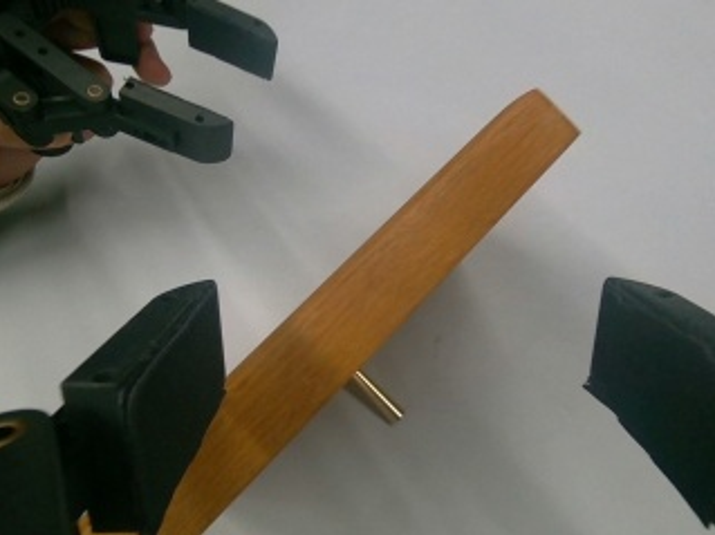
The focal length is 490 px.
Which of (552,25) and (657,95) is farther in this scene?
(552,25)

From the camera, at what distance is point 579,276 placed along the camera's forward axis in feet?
0.767

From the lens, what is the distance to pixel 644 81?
28.3 cm

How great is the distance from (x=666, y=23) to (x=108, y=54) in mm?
325

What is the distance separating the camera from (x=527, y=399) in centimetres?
21.1

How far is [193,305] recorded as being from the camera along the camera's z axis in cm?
8.5

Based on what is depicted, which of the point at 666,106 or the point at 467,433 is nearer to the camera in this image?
the point at 467,433

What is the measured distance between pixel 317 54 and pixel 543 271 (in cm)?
21.4

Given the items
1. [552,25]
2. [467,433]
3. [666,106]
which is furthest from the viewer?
[552,25]

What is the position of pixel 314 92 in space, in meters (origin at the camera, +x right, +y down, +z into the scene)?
(-0.028, -0.114, 0.319)

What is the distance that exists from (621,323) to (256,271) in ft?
0.666

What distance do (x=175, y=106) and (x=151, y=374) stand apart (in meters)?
0.138

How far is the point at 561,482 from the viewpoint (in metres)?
0.195

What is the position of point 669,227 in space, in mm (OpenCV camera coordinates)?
(155, -20, 238)

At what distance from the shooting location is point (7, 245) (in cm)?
29.8

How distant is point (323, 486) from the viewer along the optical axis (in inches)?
8.15

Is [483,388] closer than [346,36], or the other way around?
[483,388]

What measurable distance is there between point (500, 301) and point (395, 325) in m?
0.131

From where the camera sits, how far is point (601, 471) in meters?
0.194

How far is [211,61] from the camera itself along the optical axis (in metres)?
0.347

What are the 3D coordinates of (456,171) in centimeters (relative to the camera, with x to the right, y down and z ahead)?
(2.6, -2.6, 12.9)

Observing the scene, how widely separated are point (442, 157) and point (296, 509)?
0.642ft

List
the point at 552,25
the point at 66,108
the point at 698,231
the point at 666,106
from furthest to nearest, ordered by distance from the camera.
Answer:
the point at 552,25, the point at 666,106, the point at 698,231, the point at 66,108
